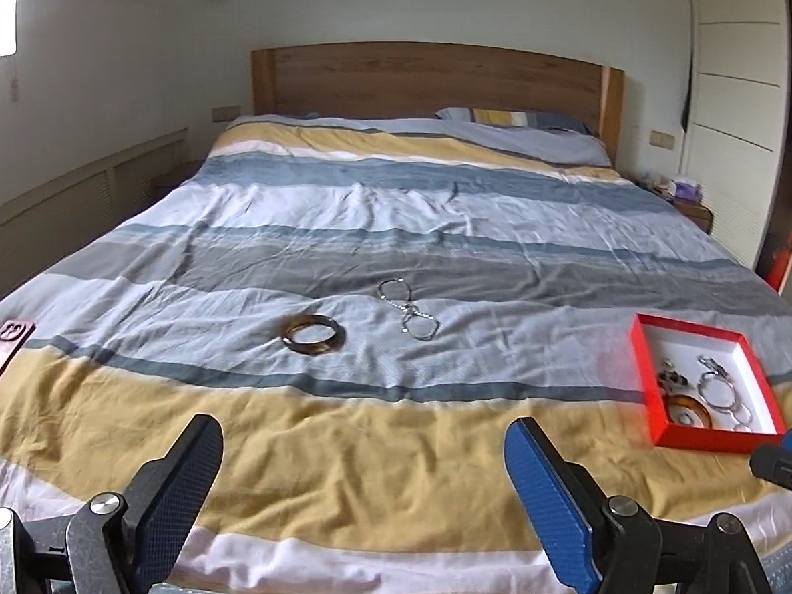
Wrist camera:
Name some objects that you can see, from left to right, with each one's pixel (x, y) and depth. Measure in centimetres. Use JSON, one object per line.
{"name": "wooden nightstand", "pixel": [162, 185], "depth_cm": 182.6}
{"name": "brown bangle", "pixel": [292, 325], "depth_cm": 53.0}
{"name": "striped pillow", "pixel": [535, 119], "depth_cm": 165.7}
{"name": "purple tissue box", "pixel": [685, 192], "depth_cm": 157.7}
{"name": "wooden nightstand", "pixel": [699, 214], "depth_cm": 149.8}

